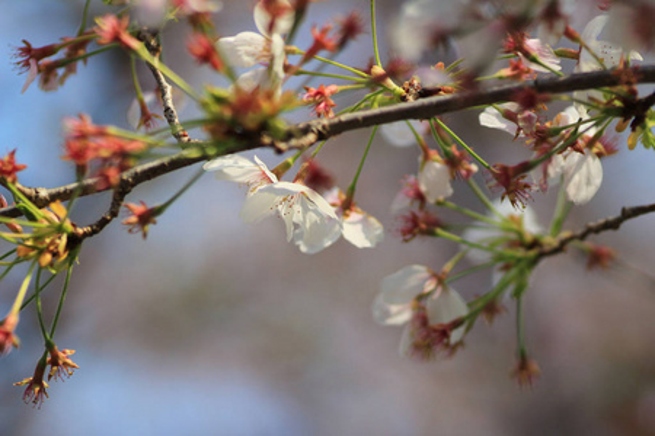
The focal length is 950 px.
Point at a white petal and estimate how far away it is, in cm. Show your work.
Location: (240, 170)
Endpoints: (204, 164), (277, 178)
Size in the image = √((277 − 204)² + (178 − 164)²) = 74 px
Actual size ≈ 1.9 cm
Distance from the camera = focal length × actual size / size in the image = 950 × 1.9 / 74 = 24.4 cm
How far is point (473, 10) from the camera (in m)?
0.181
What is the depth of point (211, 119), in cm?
18.3
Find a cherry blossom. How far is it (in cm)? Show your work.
Location: (281, 202)
Endpoints: (214, 159), (336, 239)
Size in the image = √((336 − 214)² + (239 − 159)²) = 146 px
Actual size ≈ 3.9 cm
Distance from the camera = focal length × actual size / size in the image = 950 × 3.9 / 146 = 25.4 cm
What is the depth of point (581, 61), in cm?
23.5
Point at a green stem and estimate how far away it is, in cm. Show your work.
Location: (63, 294)
Endpoints: (51, 336), (76, 253)
Size in the image = √((76 − 51)² + (336 − 253)²) = 87 px
Actual size ≈ 2.0 cm
Distance from the camera = focal length × actual size / size in the image = 950 × 2.0 / 87 = 21.8 cm
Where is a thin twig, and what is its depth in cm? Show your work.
Location: (163, 89)
Endpoints: (144, 29), (182, 143)
Size in the image = √((182 − 144)² + (143 − 29)²) = 120 px
Actual size ≈ 3.1 cm
Distance from the camera = focal length × actual size / size in the image = 950 × 3.1 / 120 = 24.5 cm
